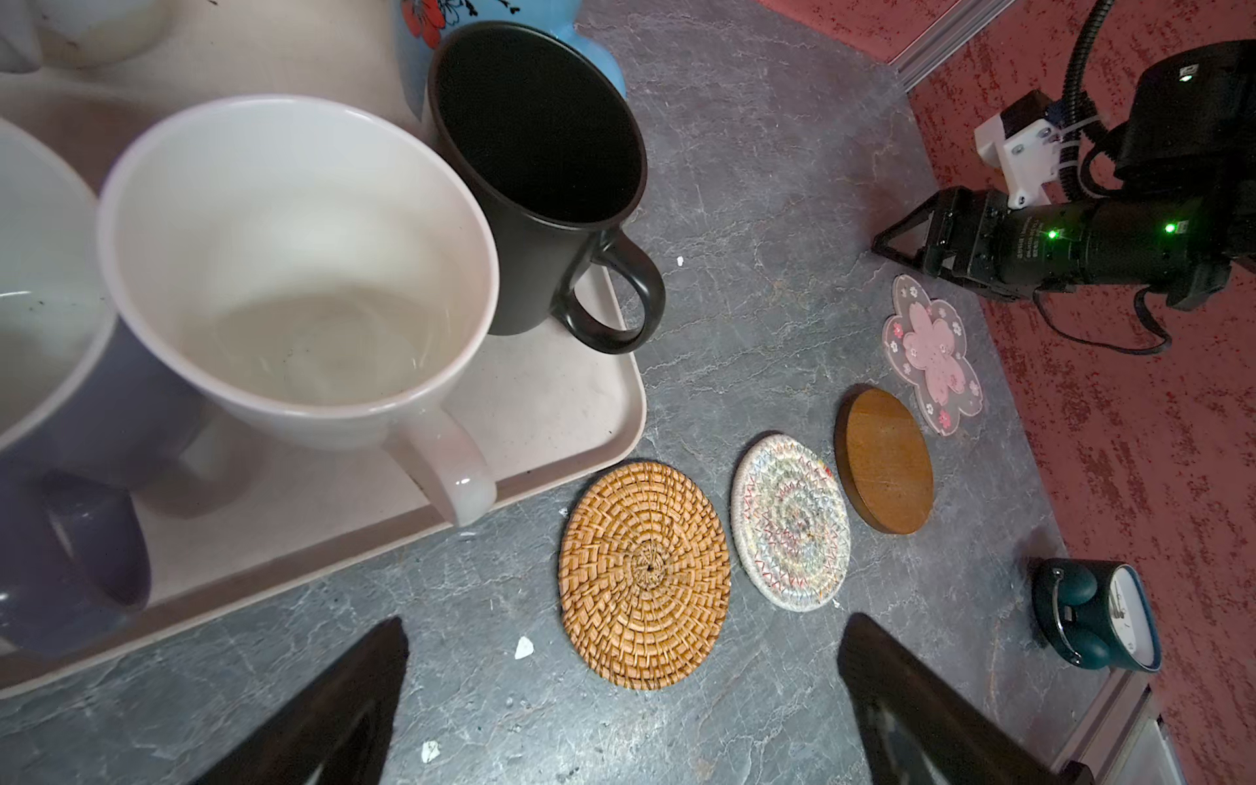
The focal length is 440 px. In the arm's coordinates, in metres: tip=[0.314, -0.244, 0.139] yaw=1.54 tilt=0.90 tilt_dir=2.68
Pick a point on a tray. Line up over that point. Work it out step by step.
Tray: at (268, 513)
Going straight down, the gripper lands at: (486, 595)
Gap right in the image ≈ -0.086 m
Gap up in the image ≈ 0.031 m
Image right, in the arm's axes = (cos(yaw), sin(yaw)) = (cos(1.54), sin(1.54)) = (0.031, 1.000)
Image up, in the arm's axes = (-sin(yaw), cos(yaw)) = (-1.000, 0.031)
Move = gap right · image right + gap up · image up = -0.086 · (0.031, 1.000) + 0.031 · (-1.000, 0.031) = (-0.034, -0.085) m
Goal = tip + move = (0.314, -0.244) + (-0.034, -0.085) = (0.280, -0.329) m
Distance to move = √((-0.034)² + (-0.085)²) = 0.092 m
Already lined up (within 0.02 m)? 0.092 ≥ 0.02, so no
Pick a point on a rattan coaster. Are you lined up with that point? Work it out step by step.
Rattan coaster: at (643, 562)
Going straight down, the gripper lands at: (486, 595)
Gap right in the image ≈ 0.081 m
Gap up in the image ≈ 0.011 m
Image right, in the arm's axes = (cos(yaw), sin(yaw)) = (cos(1.54), sin(1.54)) = (0.031, 1.000)
Image up, in the arm's axes = (-sin(yaw), cos(yaw)) = (-1.000, 0.031)
Move = gap right · image right + gap up · image up = 0.081 · (0.031, 1.000) + 0.011 · (-1.000, 0.031) = (-0.008, 0.081) m
Goal = tip + move = (0.314, -0.244) + (-0.008, 0.081) = (0.306, -0.163) m
Distance to move = √((-0.008)² + 0.081²) = 0.081 m
Lined up (within 0.02 m)? 0.081 ≥ 0.02, so no
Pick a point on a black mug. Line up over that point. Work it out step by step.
Black mug: at (530, 123)
Going straight down, the gripper lands at: (486, 595)
Gap right in the image ≈ -0.011 m (measured parallel to the ground, though from here the point appears right of the landing spot)
Gap up in the image ≈ 0.192 m
Image right, in the arm's axes = (cos(yaw), sin(yaw)) = (cos(1.54), sin(1.54)) = (0.031, 1.000)
Image up, in the arm's axes = (-sin(yaw), cos(yaw)) = (-1.000, 0.031)
Move = gap right · image right + gap up · image up = -0.011 · (0.031, 1.000) + 0.192 · (-1.000, 0.031) = (-0.192, -0.005) m
Goal = tip + move = (0.314, -0.244) + (-0.192, -0.005) = (0.122, -0.249) m
Distance to move = √((-0.192)² + (-0.005)²) = 0.192 m
Already lined up (within 0.02 m)? 0.192 ≥ 0.02, so no
